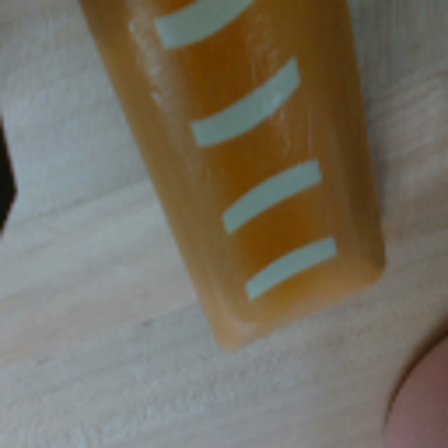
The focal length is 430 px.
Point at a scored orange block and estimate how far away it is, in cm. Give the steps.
Location: (246, 117)
Edge pixels: (152, 178), (360, 95)
Size in the image = √((360 - 152)² + (178 - 95)²) = 224 px
Real size ≈ 5.0 cm
Depth = focal length · real size / size in the image = 430 · 5.0 / 224 = 9.6 cm
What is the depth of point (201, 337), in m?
0.142
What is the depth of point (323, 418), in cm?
16.2
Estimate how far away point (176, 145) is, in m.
0.095
